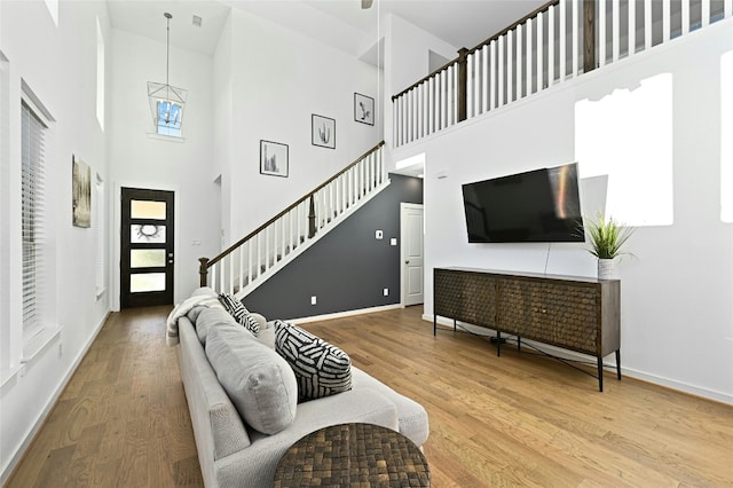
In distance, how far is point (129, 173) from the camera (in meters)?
6.29

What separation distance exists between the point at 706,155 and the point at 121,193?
7.91m

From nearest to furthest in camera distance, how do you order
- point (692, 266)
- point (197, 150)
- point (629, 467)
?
point (629, 467) → point (692, 266) → point (197, 150)

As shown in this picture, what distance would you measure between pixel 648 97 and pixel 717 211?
3.63 ft

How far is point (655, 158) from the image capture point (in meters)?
2.93

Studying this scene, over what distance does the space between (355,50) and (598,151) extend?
5.37 m

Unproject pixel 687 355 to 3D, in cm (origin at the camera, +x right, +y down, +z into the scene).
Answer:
(257, 89, 275)

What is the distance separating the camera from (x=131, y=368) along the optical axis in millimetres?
3373

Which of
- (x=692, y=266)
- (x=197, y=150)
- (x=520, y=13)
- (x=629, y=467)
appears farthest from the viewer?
(x=197, y=150)

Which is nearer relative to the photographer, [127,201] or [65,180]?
[65,180]

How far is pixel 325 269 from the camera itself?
211 inches

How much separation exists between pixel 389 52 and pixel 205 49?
3.71 m

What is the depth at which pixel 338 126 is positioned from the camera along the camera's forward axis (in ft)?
22.6

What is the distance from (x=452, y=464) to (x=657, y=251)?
2.53m

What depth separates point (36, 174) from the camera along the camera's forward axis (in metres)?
2.56

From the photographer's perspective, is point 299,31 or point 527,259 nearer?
point 527,259

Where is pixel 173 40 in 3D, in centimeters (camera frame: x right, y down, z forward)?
(-366, -385, 650)

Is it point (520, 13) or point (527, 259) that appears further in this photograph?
point (520, 13)

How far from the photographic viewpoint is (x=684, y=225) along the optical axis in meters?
2.77

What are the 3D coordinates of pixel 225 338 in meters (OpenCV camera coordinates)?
(-0.66, 0.44, 1.61)

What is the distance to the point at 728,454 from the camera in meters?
1.97

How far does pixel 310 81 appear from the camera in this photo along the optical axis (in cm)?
657

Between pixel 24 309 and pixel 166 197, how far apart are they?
4703 millimetres
